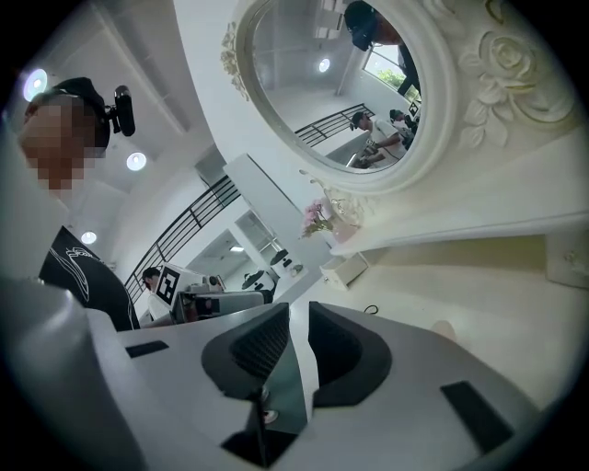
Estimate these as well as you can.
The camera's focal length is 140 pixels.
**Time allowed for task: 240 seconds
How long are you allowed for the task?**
I am allowed 240 seconds for the task.

**Relative to the camera, is the point at (259,262) nearer than the spot at (346,269)?**
no

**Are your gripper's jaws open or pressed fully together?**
The jaws are slightly open, with a narrow gap between them.

**what is distance of the point at (250,170) to the camera
Answer in metres. Just the number.**
1.11

**between the point at (181,243) and the point at (250,286) which is further from camera**
point at (181,243)

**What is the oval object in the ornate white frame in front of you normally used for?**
It is a mirror, normally used for looking at one's reflection.

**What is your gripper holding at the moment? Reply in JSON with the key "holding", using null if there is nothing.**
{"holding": null}

